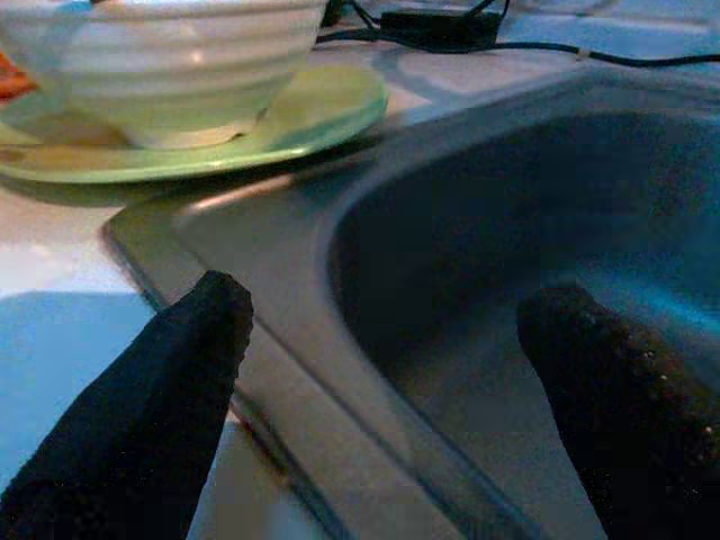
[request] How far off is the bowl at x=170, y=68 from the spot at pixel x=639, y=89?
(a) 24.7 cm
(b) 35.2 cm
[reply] b
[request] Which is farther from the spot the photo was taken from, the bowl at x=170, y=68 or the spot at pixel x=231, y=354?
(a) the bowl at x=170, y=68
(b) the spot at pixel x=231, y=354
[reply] a
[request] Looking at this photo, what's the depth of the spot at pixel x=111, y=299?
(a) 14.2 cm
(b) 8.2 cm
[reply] a
